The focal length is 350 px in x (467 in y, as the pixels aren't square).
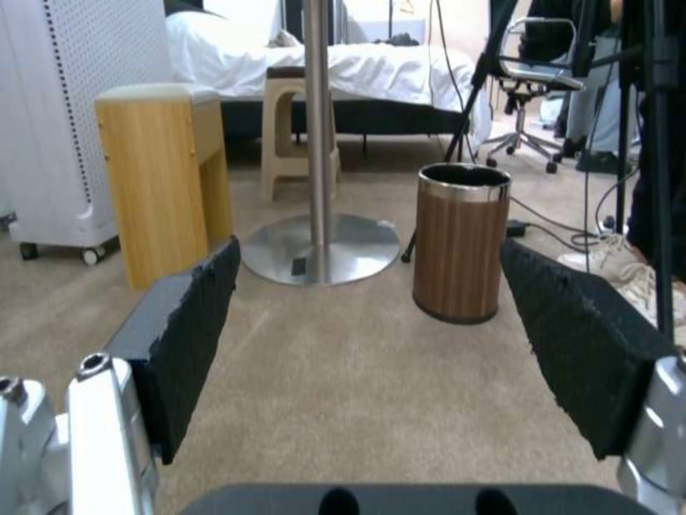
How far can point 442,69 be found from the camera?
6.101ft

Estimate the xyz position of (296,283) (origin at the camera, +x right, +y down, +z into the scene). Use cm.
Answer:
(-13.7, 6.0, 101.0)

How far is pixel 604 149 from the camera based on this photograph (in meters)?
2.103

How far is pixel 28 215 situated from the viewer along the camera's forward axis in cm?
114.8

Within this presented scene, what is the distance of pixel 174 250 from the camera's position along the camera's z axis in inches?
38.93

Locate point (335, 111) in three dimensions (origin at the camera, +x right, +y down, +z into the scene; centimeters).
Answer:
(-4.4, -60.4, 193.8)

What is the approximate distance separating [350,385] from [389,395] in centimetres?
7.9

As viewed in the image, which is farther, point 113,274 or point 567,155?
point 567,155

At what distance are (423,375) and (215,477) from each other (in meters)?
0.415

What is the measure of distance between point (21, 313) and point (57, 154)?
40.3 centimetres

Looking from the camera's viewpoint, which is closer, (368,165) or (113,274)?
(113,274)

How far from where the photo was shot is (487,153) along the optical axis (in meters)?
2.340

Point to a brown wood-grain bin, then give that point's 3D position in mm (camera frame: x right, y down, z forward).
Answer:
(461, 243), at (264, -21, 777)

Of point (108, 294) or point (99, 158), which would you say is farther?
point (99, 158)

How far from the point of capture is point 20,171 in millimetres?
1106

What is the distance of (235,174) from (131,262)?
45.91 inches

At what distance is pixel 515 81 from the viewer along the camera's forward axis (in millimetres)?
2146

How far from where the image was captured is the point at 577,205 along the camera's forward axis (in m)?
1.635
